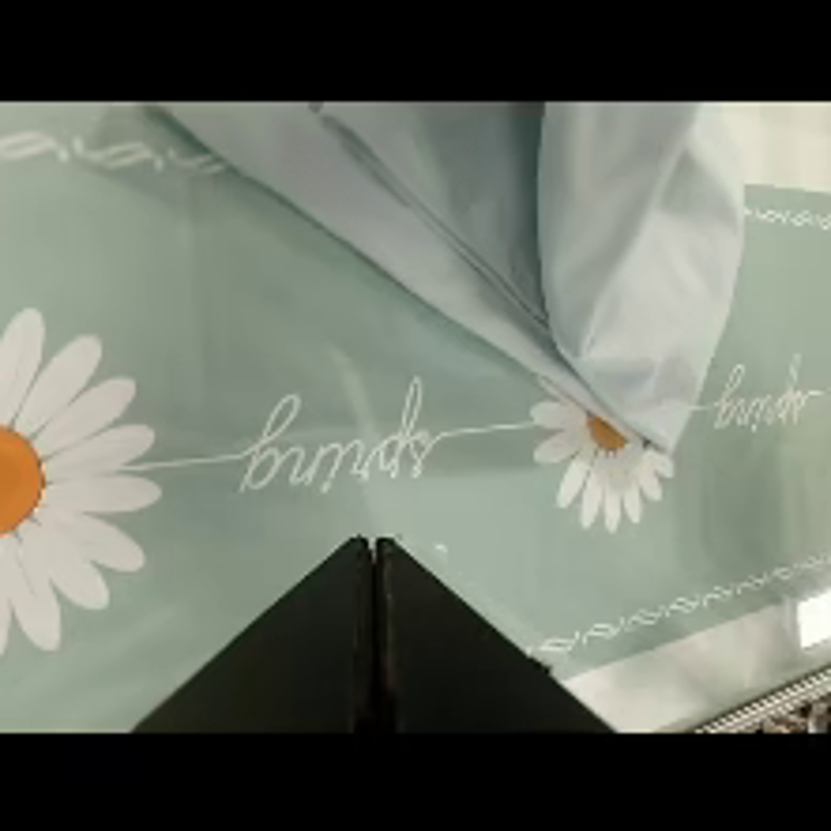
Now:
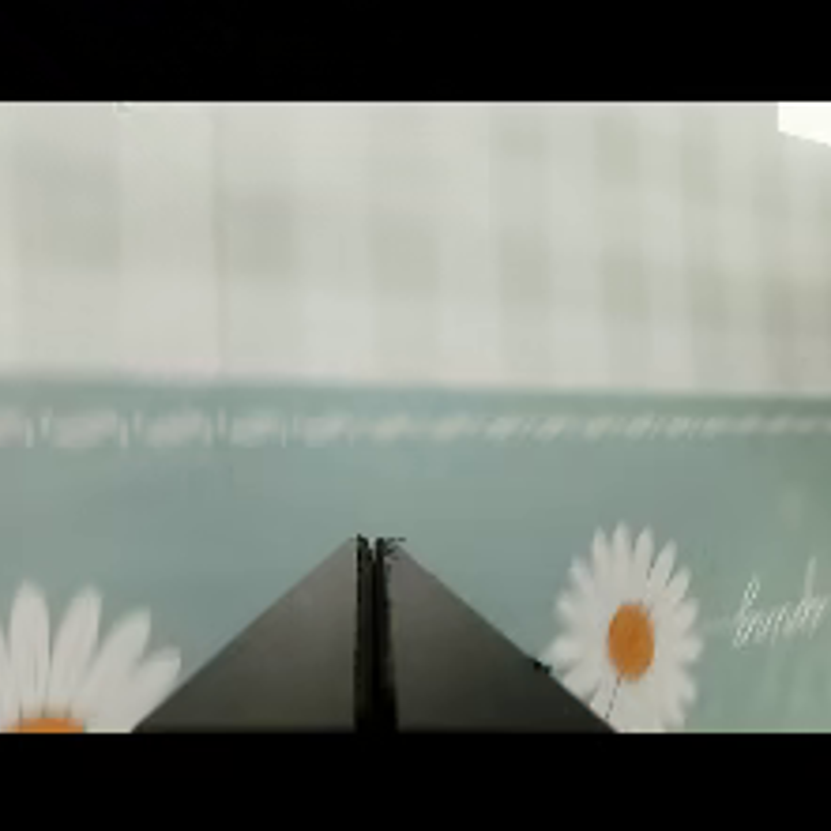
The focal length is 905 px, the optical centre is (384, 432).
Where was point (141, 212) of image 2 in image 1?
out of view
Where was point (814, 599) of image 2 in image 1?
[795, 394]
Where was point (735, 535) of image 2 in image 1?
[723, 318]
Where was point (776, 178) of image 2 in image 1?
out of view
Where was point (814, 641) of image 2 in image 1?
[793, 432]
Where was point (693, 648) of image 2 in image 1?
[673, 427]
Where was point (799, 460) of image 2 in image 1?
[795, 248]
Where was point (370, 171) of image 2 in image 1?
out of view
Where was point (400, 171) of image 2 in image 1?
out of view
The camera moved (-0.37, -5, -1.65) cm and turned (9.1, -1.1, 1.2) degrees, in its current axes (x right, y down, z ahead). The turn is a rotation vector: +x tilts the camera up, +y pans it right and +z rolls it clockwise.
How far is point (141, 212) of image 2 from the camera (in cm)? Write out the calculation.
In image 1: out of view, so can't triangulate
Estimated depth: about 34.7 cm
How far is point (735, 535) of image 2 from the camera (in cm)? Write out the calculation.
In image 1: (723, 318)
Lens distortion: small
With the camera's turn undone = (723, 318) rotated by (-9.1, 1.1, -1.2) degrees = (739, 455)
Disparity in y = 455 - 535 = -80 px
Pixels from centre = 455 - 432 = 23 px
Depth = (focal length * move down - pixels from centre * move ahead) / disparity = (905 * (-5) - 23 * (-1.65)) / (-80) = (-4525 - (-37.95)) / (-80) = -4487.05 / (-80) = 56.1 cm
